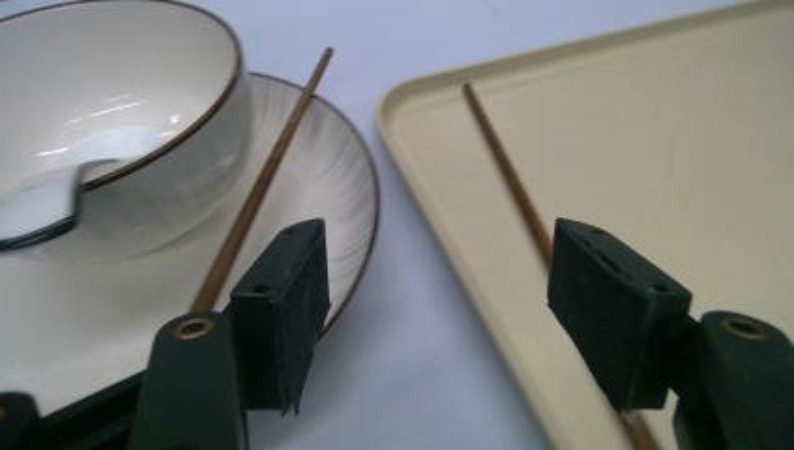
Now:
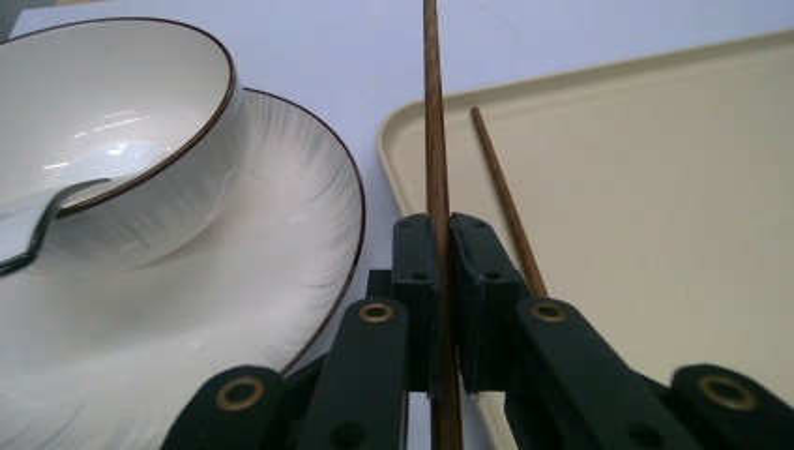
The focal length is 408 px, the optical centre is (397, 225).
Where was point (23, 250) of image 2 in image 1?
[64, 215]
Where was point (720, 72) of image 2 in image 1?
[695, 41]
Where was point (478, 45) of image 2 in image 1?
[464, 25]
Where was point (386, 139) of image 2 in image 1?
[385, 116]
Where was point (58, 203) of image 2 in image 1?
[84, 176]
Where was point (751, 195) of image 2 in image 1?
[734, 154]
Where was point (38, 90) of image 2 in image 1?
[30, 76]
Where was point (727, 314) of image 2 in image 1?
[723, 262]
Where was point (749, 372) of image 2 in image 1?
[747, 312]
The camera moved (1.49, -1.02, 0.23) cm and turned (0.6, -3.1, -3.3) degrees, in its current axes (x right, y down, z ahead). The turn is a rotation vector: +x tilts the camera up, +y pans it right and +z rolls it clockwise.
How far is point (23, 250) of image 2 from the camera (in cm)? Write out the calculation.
Match in image 1: (64, 215)
Lens distortion: small
With the camera's turn undone = (64, 215) rotated by (-0.6, 3.1, 3.3) degrees = (100, 202)
Shift in x = 100 - 23 = 77 px
Pixels from centre = 100 - 397 = -297 px
Depth = (focal length × move right - pixels from centre × move ahead) / shift = (408 × 1.49 - (-297) × 0.23) / 77 = (607.92 - (-68.31)) / 77 = 676.23 / 77 = 8.8 cm
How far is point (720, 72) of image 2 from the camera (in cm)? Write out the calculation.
Match in image 1: (695, 41)
Lens distortion: small
With the camera's turn undone = (695, 41) rotated by (-0.6, 3.1, 3.3) degrees = (739, 57)
Shift in x = 739 - 720 = 19 px
Pixels from centre = 739 - 397 = 342 px
Depth = (focal length × move right - pixels from centre × move ahead) / shift = (408 × 1.49 - 342 × 0.23) / 19 = (607.92 - 78.66) / 19 = 529.26 / 19 = 27.9 cm
